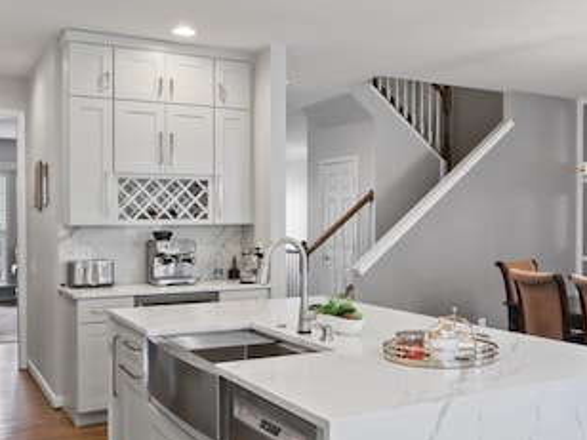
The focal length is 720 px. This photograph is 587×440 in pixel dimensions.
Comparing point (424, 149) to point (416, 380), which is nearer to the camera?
point (416, 380)

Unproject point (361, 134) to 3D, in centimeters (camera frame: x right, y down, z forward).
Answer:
(72, -90, 755)

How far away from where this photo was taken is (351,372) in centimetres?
221

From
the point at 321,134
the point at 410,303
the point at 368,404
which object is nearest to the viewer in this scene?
the point at 368,404

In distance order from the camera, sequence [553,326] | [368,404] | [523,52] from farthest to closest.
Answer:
[523,52] > [553,326] > [368,404]

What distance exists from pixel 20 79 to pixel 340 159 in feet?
10.8

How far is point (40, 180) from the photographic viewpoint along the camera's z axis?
5937mm

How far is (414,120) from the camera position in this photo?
7.74 metres

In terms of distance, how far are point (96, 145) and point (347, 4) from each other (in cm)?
199

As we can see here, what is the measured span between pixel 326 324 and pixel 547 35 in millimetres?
3130

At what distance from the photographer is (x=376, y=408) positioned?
1.80 metres

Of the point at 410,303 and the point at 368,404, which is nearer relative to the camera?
the point at 368,404

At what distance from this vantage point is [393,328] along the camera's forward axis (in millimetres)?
3063

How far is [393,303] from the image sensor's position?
652 cm

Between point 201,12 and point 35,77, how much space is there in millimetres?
2290

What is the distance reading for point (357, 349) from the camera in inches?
102

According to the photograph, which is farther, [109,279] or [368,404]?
[109,279]

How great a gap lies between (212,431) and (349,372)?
0.54m

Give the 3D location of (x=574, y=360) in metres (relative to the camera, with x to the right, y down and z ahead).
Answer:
(0.93, 0.47, 2.30)

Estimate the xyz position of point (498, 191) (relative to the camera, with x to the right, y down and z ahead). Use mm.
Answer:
(2057, -285, 7066)

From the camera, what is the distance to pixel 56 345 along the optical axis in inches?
209

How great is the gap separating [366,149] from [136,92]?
296cm

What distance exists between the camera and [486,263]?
7.04 metres
